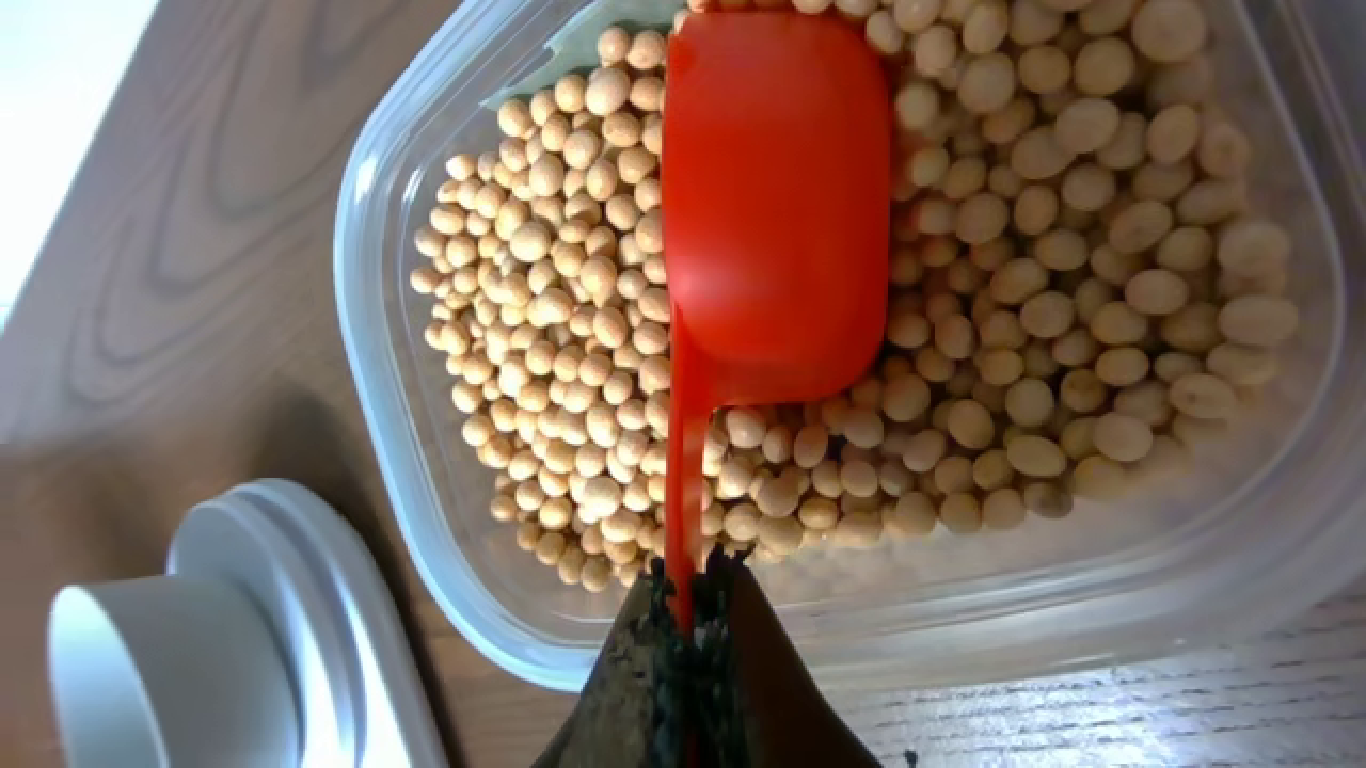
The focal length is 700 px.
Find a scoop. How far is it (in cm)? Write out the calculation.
Position in the image: (775, 92)
Edges: (673, 322), (884, 322)
Size in pixels = 884 - 673 = 211 px
Physical size: about 2.9 cm
Depth = focal length * physical size / size in pixels = 700 * 2.9 / 211 = 9.6 cm
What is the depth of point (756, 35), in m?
0.092
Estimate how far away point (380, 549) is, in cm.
28.6
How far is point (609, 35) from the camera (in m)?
0.115
